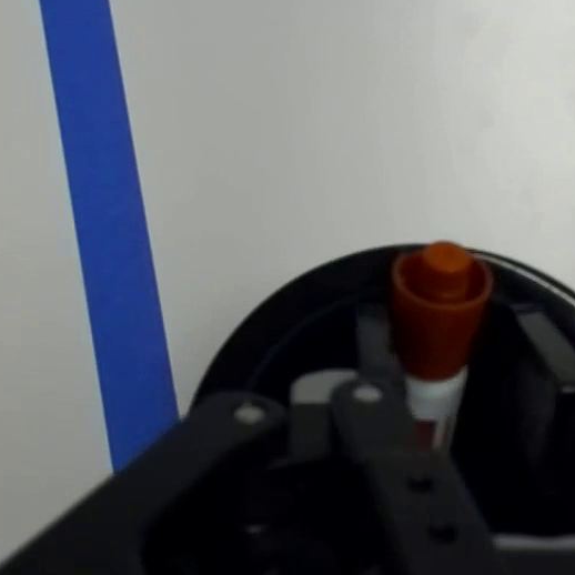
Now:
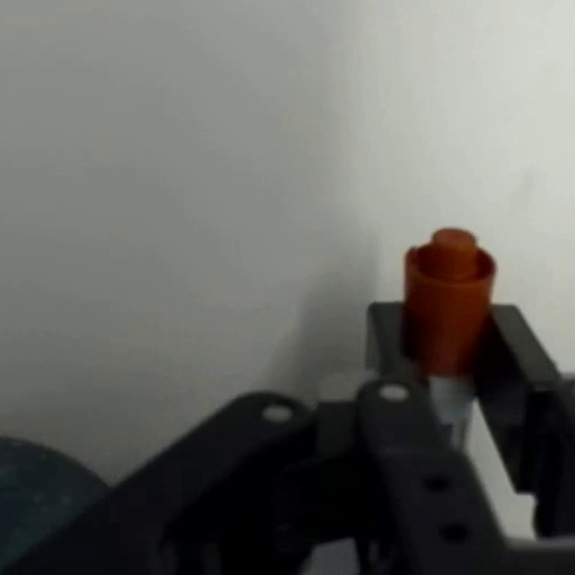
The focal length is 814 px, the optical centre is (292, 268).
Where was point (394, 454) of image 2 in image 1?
on the gripper
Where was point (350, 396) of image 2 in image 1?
on the gripper
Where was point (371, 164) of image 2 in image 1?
out of view
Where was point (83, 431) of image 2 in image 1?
hidden
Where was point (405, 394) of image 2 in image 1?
on the gripper
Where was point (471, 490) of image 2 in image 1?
on the gripper
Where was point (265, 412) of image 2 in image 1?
on the gripper
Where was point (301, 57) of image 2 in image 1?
out of view
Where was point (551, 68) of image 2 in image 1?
out of view
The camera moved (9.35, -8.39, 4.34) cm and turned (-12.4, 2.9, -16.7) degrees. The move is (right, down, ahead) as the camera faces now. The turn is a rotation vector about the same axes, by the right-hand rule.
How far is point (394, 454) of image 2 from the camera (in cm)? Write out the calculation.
Match in image 1: it moves with the camera, so can't triangulate
Depth ≈ 10.5 cm
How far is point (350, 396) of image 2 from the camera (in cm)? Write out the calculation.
Match in image 1: it moves with the camera, so can't triangulate
Depth ≈ 13.7 cm
